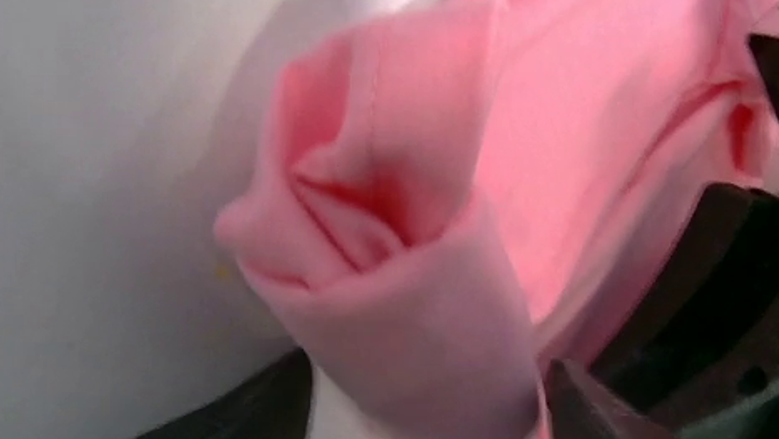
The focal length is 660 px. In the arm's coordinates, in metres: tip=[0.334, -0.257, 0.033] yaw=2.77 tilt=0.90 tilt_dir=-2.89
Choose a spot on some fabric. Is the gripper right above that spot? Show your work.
Fabric: pixel (469, 229)
Spot straight below the gripper: (428, 370)
Error right in the picture ≈ -0.007 m, ignoring height (the point only appears right of the landing spot because of the viewpoint)
Error up in the picture ≈ 0.039 m
Picture right, in the arm's axes = (cos(yaw), sin(yaw)) = (cos(2.77), sin(2.77)) = (-0.932, 0.363)
Picture up, in the arm's axes = (-sin(yaw), cos(yaw)) = (-0.363, -0.932)
Move = error right * picture right + error up * picture up = -0.007 * (-0.932, 0.363) + 0.039 * (-0.363, -0.932) = (-0.008, -0.039) m
Goal = tip + move = (0.334, -0.257) + (-0.008, -0.039) = (0.326, -0.296) m
Distance to move = sqrt((-0.008)^2 + (-0.039)^2) = 0.040 m
Lined up (within 0.02 m)? 0.040 >= 0.02, so no
